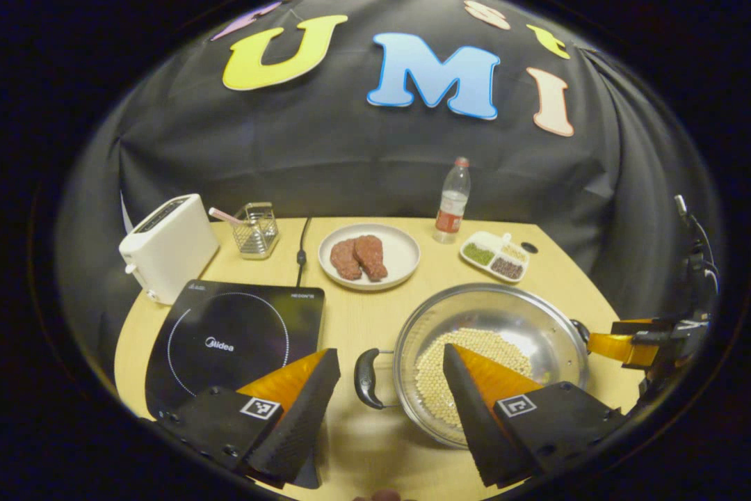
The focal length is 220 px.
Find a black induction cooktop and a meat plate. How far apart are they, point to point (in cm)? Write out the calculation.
Black induction cooktop: pixel (239, 328), depth ≈ 23.7 cm
Meat plate: pixel (400, 245), depth ≈ 48.3 cm
Difference in the image plane ≈ 26.6 cm
Depth difference = 48.3 - 23.7 = 24.6 cm
Straight-line distance = sqrt(difference in the image plane^2 + depth difference^2) = sqrt(26.6^2 + 24.6^2) = 36.2 cm
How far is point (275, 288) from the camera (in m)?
0.308
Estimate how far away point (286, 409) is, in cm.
6.9
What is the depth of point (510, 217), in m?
0.623
